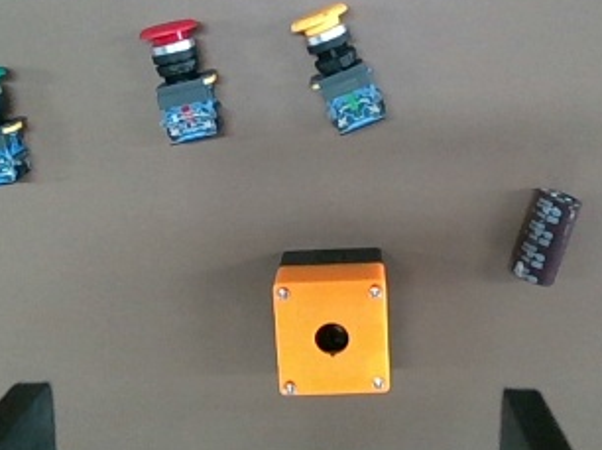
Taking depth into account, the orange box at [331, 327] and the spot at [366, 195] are 94 mm apart.
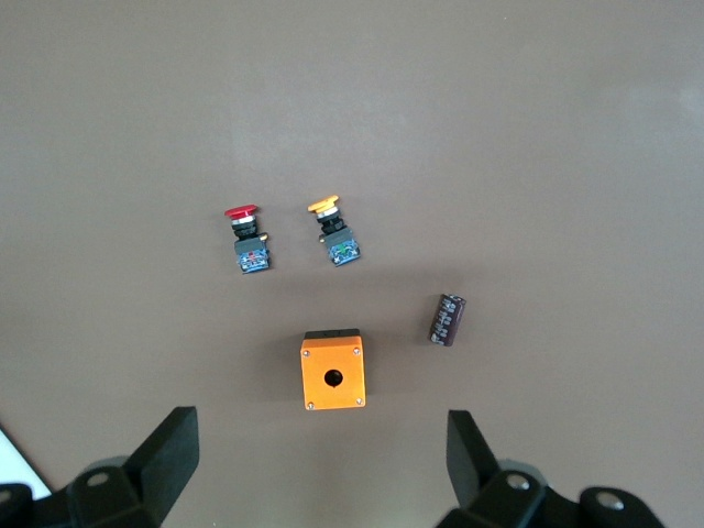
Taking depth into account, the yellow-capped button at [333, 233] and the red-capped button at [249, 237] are 101 mm apart.
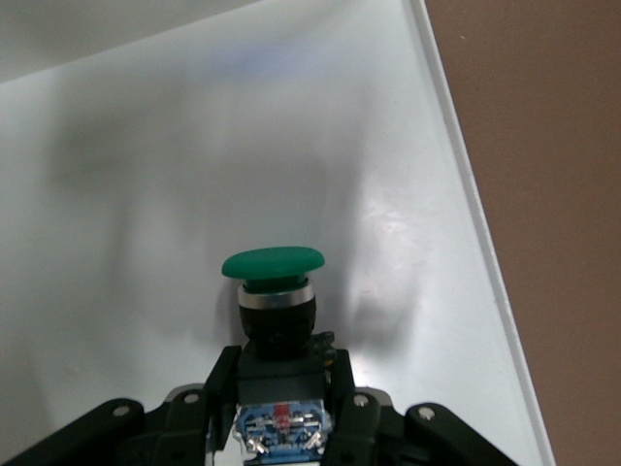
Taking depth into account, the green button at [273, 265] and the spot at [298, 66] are 92 mm apart.
